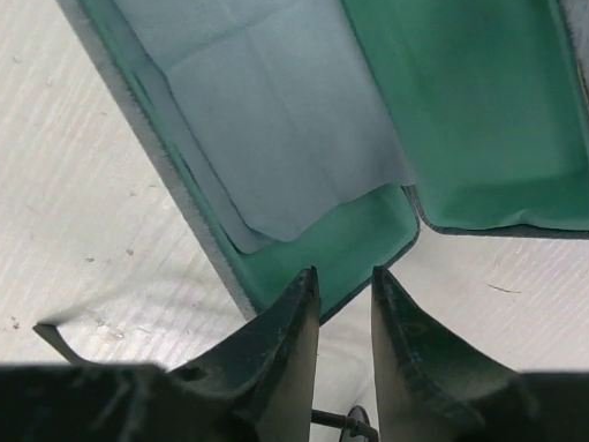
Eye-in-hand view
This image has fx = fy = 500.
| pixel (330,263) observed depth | 17.4 cm |
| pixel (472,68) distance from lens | 13.3 cm |
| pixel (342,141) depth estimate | 16.6 cm |
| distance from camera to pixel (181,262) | 19.9 cm |
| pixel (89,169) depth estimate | 18.9 cm |
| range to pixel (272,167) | 16.2 cm |
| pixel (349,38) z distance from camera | 16.0 cm |
